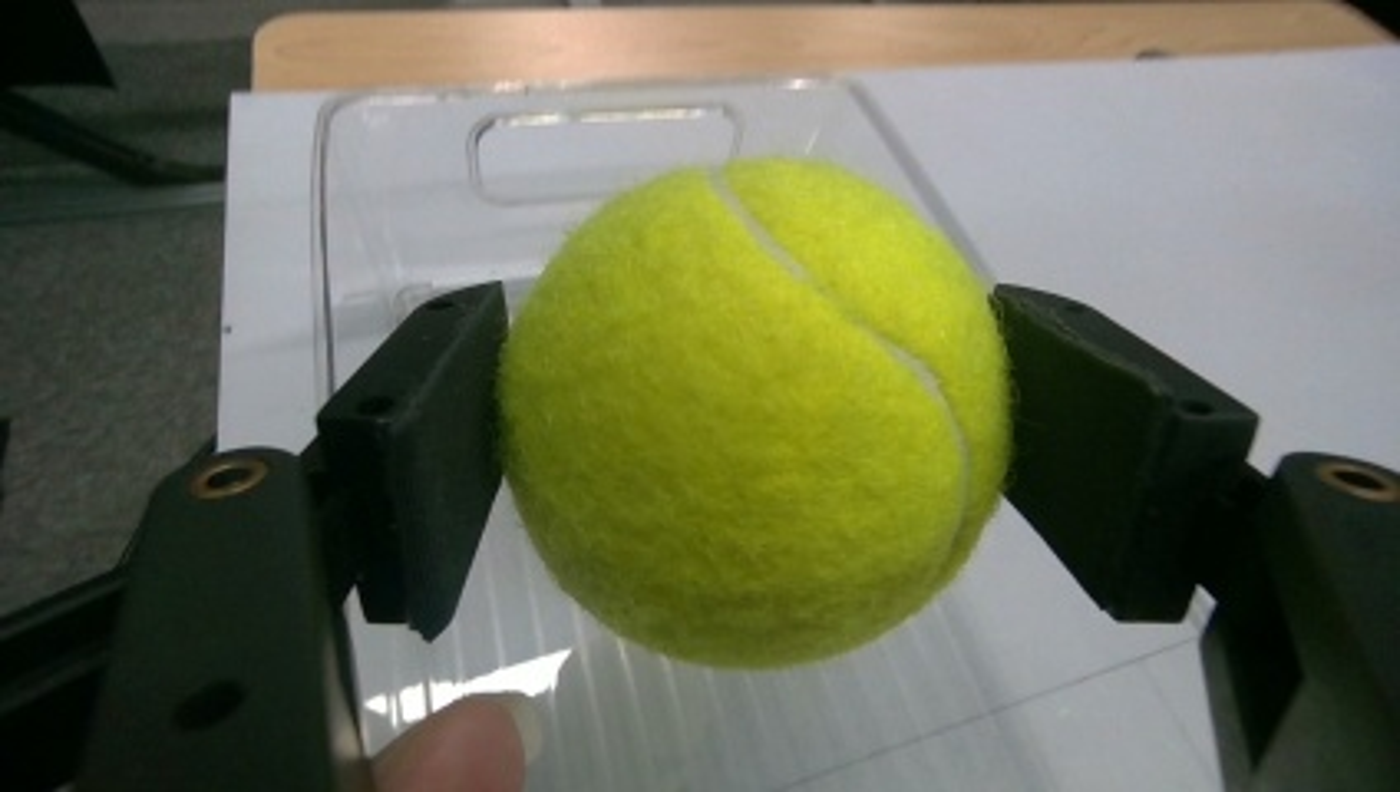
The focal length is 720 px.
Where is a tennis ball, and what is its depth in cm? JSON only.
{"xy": [751, 410], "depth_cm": 6.4}
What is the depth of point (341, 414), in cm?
7.3
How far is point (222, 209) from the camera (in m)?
1.124
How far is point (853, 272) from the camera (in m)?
0.067
